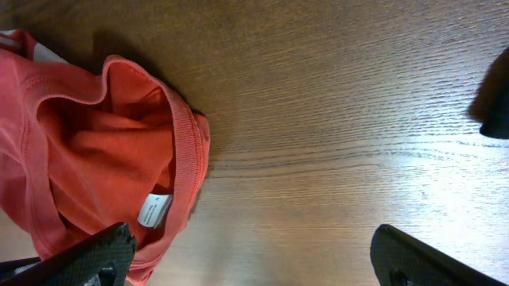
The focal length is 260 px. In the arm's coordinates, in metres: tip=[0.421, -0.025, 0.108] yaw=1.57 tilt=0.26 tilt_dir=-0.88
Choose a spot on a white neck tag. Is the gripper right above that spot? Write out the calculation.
White neck tag: at (156, 205)
Spot straight below the gripper: (285, 102)
Offset right in the picture ≈ -0.085 m
Offset up in the picture ≈ -0.066 m
Picture right, in the arm's axes = (cos(yaw), sin(yaw)) = (cos(1.57), sin(1.57)) = (0.001, 1.000)
Picture up, in the arm's axes = (-sin(yaw), cos(yaw)) = (-1.000, 0.001)
Move = offset right * picture right + offset up * picture up = -0.085 * (0.001, 1.000) + (-0.066) * (-1.000, 0.001) = (0.066, -0.085) m
Goal = tip + move = (0.421, -0.025) + (0.066, -0.085) = (0.487, -0.110) m
Distance to move = sqrt(0.066^2 + (-0.085)^2) = 0.108 m
Lined up (within 0.02 m)? 0.108 >= 0.02, so no
